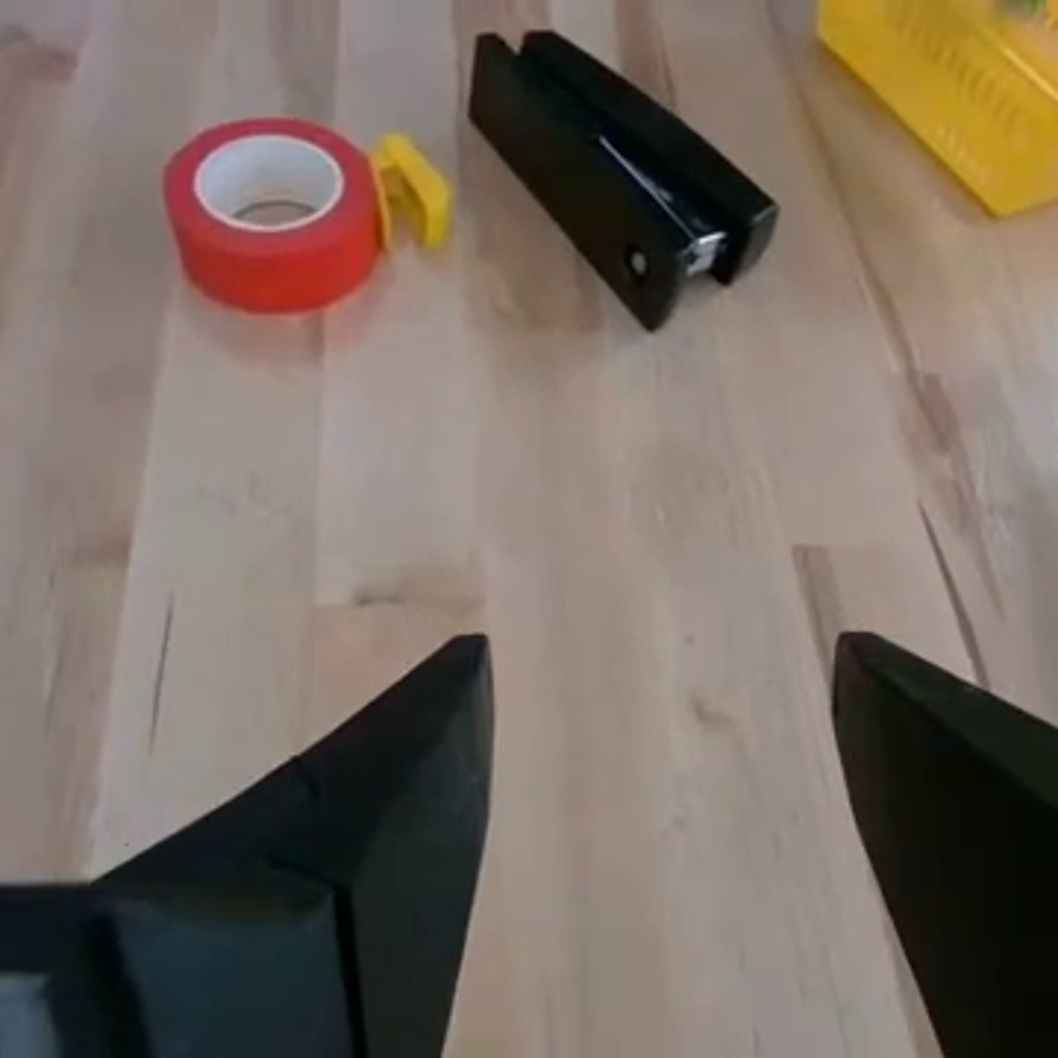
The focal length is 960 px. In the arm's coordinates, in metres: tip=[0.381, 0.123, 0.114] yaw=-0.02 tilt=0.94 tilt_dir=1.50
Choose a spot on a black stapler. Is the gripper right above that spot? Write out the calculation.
Black stapler: pixel (662, 210)
Where the gripper would land: (595, 917)
Offset right in the image ≈ 0.018 m
Offset up in the image ≈ 0.202 m
Image right, in the arm's axes = (cos(yaw), sin(yaw)) = (cos(-0.02), sin(-0.02)) = (1.000, -0.020)
Image up, in the arm's axes = (-sin(yaw), cos(yaw)) = (0.020, 1.000)
Move = offset right × image right + offset up × image up = 0.018 × (1.000, -0.020) + 0.202 × (0.020, 1.000) = (0.022, 0.202) m
Target = tip + move = (0.381, 0.123) + (0.022, 0.202) = (0.403, 0.325) m
Length of the move = √(0.022² + 0.202²) = 0.203 m
Lined up (within 0.02 m)? 0.203 ≥ 0.02, so no
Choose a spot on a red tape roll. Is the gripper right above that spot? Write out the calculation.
Red tape roll: pixel (289, 265)
Where the gripper would land: (595, 917)
Offset right in the image ≈ -0.091 m
Offset up in the image ≈ 0.169 m
Image right, in the arm's axes = (cos(yaw), sin(yaw)) = (cos(-0.02), sin(-0.02)) = (1.000, -0.020)
Image up, in the arm's axes = (-sin(yaw), cos(yaw)) = (0.020, 1.000)
Move = offset right × image right + offset up × image up = -0.091 × (1.000, -0.020) + 0.169 × (0.020, 1.000) = (-0.088, 0.171) m
Target = tip + move = (0.381, 0.123) + (-0.088, 0.171) = (0.293, 0.294) m
Length of the move = √((-0.088)² + 0.171²) = 0.192 m
Lined up (within 0.02 m)? 0.192 ≥ 0.02, so no
